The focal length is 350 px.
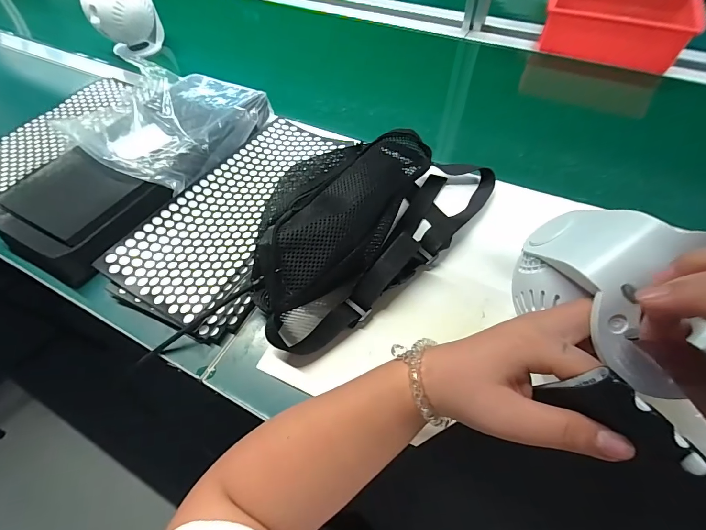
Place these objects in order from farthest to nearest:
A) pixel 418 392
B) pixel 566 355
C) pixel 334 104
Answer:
1. pixel 334 104
2. pixel 418 392
3. pixel 566 355

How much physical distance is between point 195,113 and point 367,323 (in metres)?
0.374

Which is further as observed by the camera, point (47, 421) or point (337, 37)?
point (47, 421)

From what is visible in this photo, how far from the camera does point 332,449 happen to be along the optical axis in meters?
0.238

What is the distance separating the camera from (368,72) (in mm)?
937

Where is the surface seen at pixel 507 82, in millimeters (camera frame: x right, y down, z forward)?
(349, -412, 797)

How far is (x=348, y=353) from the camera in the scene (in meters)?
0.338

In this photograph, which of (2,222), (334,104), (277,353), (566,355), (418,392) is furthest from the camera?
(334,104)

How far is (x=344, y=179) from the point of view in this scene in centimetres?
38.7

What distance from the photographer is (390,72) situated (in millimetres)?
905

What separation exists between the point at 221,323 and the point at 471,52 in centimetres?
79.4

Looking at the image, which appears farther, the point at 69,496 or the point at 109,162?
the point at 69,496

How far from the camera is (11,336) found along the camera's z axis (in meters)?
1.053

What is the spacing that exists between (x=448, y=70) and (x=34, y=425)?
1495 mm

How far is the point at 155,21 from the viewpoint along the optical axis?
28.42 inches

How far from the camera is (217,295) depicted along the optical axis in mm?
367

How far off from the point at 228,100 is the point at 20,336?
3.508ft

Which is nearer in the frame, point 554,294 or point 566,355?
point 566,355

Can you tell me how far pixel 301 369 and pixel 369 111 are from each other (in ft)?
2.744

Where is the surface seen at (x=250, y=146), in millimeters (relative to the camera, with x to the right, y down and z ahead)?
(-144, -167, 497)

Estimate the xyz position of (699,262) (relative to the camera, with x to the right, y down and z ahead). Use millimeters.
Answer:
(157, -1, 160)

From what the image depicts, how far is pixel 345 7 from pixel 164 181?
0.787 m

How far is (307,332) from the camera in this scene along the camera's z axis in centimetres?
35.3
